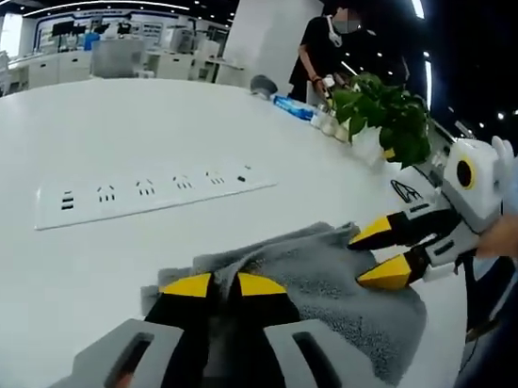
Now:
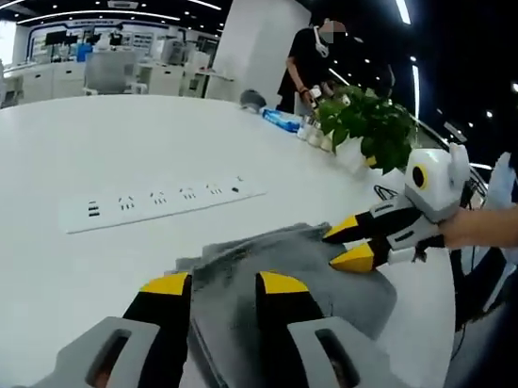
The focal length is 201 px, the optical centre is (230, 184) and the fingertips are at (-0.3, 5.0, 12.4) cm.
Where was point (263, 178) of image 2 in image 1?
[274, 167]
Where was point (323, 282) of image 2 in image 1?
[346, 301]
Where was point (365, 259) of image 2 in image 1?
[402, 276]
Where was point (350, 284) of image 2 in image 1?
[377, 303]
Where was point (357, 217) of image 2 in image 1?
[389, 218]
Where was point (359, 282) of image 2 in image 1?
[387, 300]
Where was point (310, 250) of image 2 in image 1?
[332, 261]
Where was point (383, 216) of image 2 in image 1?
[419, 218]
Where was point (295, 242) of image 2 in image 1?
[315, 250]
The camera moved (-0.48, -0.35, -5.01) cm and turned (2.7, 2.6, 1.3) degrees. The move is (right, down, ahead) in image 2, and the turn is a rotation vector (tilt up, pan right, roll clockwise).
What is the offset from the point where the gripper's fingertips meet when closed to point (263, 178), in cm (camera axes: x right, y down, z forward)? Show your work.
Same point in image 1: (274, 167)
Lens distortion: small
Corrected for the turn = (274, 167) rotated by (-2.7, -2.6, -1.3) degrees = (264, 176)
Disparity in y = 176 - 178 = -2 px, too small to triangulate
Depth ≈ 37.4 cm
Right of the camera = (x - centre x) × depth / focal length = (263 - 230) × 37.4 / 201 = 6.1 cm
Down from the camera = (y - centre y) × depth / focal length = (178 - 184) × 37.4 / 201 = -1.1 cm
Offset = (right, down, depth) - fingertips = (6.1, -1.1, 37.4) - (-0.3, 5.0, 12.4) = (6.4, -6.1, 25.0) cm
Between the fingers? no
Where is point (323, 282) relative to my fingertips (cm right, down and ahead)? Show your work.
Same point in image 1: (346, 301)
Lens distortion: too large to triangulate
Depth ≈ 15.8 cm
Right of the camera ≈ 8.8 cm
Down from the camera ≈ 9.3 cm
Offset = (right, down, depth) - fingertips = (8.8, 9.3, 15.8) - (-0.3, 5.0, 12.4) = (9.1, 4.3, 3.4) cm
Between the fingers? no
